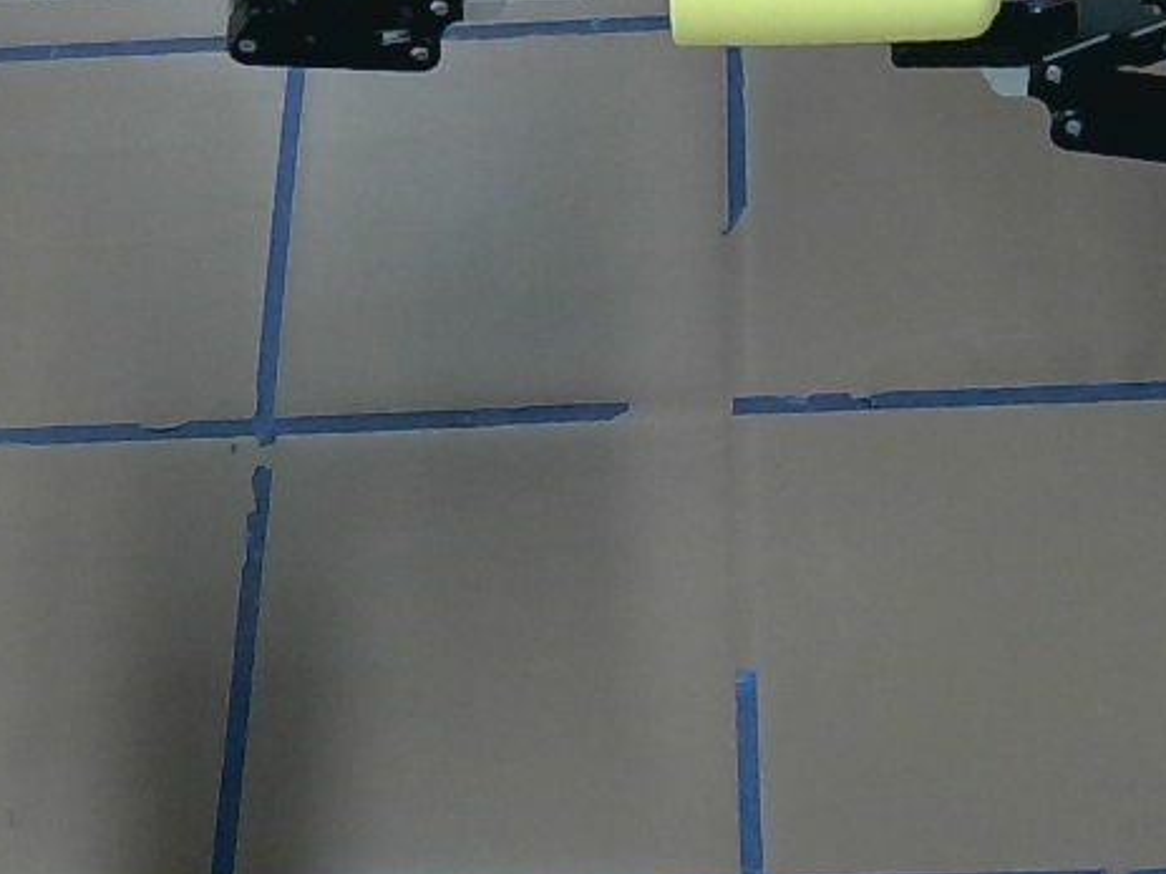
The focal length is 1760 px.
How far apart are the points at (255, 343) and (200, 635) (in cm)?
15.7
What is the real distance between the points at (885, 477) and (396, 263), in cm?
28.6
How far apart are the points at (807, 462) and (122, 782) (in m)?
0.359
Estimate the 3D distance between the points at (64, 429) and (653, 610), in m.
0.322
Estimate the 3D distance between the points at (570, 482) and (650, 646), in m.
0.094
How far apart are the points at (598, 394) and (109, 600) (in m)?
0.261
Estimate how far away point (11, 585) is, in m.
0.867
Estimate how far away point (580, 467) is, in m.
0.873
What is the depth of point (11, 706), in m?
0.837
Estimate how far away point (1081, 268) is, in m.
0.907
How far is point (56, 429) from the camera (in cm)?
90.1
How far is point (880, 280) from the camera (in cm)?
90.8
